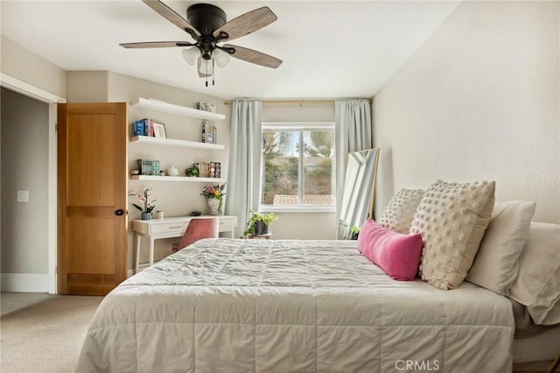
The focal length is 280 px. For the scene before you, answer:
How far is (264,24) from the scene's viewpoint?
1941 millimetres

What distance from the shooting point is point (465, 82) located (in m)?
2.00

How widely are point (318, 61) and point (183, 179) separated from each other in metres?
2.22

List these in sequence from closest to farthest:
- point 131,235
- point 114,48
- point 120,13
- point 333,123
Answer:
1. point 120,13
2. point 114,48
3. point 131,235
4. point 333,123

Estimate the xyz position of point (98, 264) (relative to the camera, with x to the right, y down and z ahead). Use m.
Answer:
(-2.02, 0.87, 3.17)

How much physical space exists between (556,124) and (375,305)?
119 cm

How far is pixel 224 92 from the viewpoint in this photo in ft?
13.5

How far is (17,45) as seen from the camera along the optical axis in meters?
2.69

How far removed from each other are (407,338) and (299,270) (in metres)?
0.64

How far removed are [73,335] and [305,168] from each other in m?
3.48

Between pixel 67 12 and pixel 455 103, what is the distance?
3062 millimetres

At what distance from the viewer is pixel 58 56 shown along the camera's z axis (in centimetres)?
298

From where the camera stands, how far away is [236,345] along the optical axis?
3.90 ft

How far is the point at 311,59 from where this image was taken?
303 centimetres

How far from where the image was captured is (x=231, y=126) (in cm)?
438

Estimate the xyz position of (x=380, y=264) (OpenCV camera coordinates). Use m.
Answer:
(0.57, 0.44, 1.61)

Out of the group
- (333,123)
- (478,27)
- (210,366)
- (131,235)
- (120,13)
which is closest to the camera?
(210,366)

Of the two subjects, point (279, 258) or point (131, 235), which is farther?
point (131, 235)

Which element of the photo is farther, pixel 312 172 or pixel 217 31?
pixel 312 172

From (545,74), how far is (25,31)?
3775 mm

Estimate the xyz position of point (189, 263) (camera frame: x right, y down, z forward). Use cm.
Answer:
(-57, 48, 177)

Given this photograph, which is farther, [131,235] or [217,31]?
[131,235]

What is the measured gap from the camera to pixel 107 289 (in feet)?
10.4
